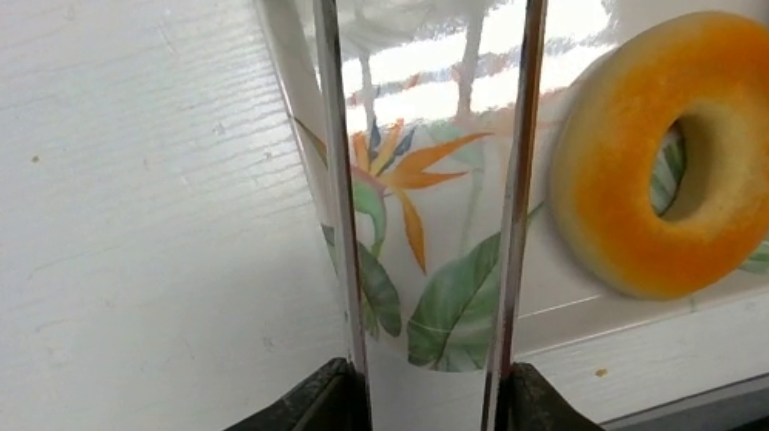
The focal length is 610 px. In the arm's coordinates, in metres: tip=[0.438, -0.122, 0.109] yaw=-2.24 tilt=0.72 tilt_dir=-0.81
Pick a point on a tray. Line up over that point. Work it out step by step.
Tray: pixel (430, 5)
Going straight down, the gripper lands at: (412, 311)
Error right in the image ≈ 0.007 m
Error up in the image ≈ 0.111 m
Image right, in the arm's axes = (cos(yaw), sin(yaw)) = (cos(-2.24), sin(-2.24)) = (-0.620, -0.784)
Image up, in the arm's axes = (-sin(yaw), cos(yaw)) = (0.784, -0.620)
Move = error right × image right + error up × image up = 0.007 × (-0.620, -0.784) + 0.111 × (0.784, -0.620) = (0.083, -0.074) m
New position = tip + move = (0.438, -0.122) + (0.083, -0.074) = (0.521, -0.196) m
Length of the move = √(0.083² + (-0.074)²) = 0.111 m
Already lined up (within 0.02 m)? 0.111 ≥ 0.02, so no
